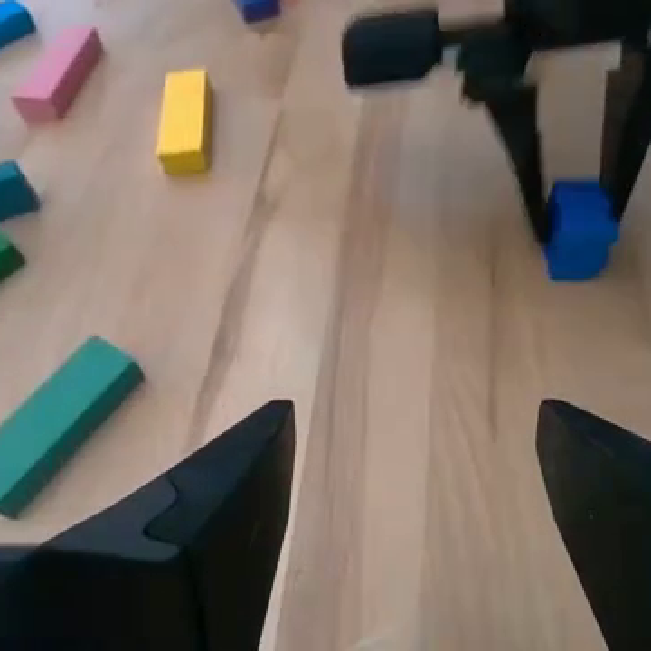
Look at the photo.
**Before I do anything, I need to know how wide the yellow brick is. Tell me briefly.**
In reality, the yellow brick is 1.1 in wide.

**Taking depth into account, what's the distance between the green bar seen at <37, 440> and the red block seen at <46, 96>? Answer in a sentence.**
The direct distance between the green bar seen at <37, 440> and the red block seen at <46, 96> works out to 8.7 in.

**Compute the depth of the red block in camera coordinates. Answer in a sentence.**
In this image, the depth of the red block is roughly 13.3 in.

